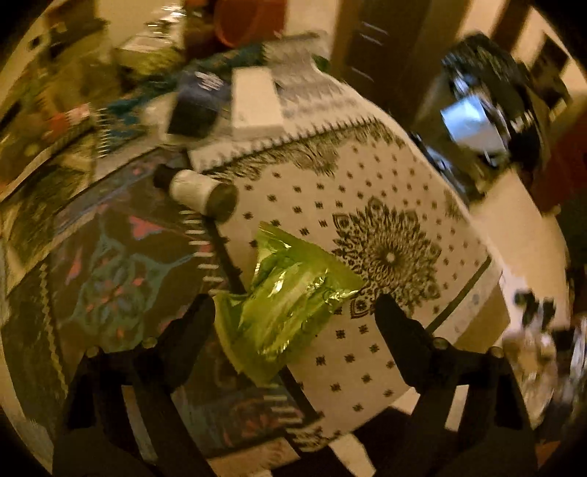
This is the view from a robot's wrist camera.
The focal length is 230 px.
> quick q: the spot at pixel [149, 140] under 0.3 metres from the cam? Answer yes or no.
Yes.
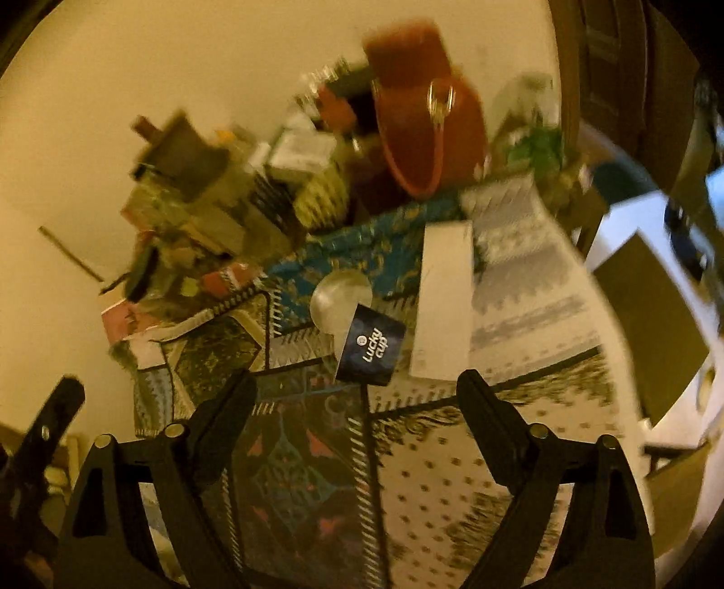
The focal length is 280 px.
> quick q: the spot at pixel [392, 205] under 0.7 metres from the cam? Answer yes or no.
Yes.
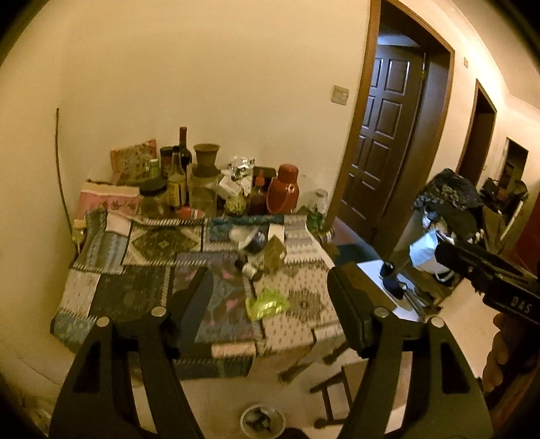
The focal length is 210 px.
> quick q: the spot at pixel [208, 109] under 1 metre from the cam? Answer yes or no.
Yes.
